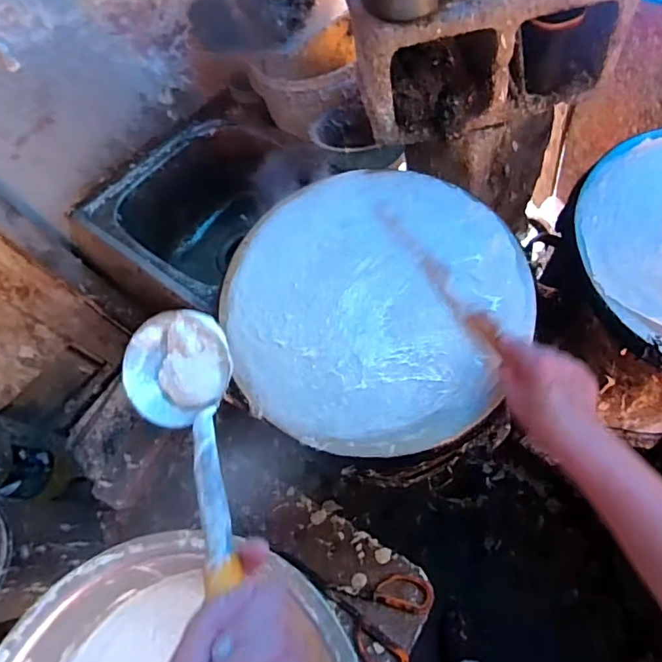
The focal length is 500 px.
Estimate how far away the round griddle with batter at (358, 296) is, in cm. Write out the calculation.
Opposite edges: (219, 314), (535, 314)
Physical size ≈ 37.9 cm
Size in the image = 535 − 219 = 316 px
Depth = focal length × physical size ÷ size in the image = 500 × 37.9 ÷ 316 = 60.0 cm
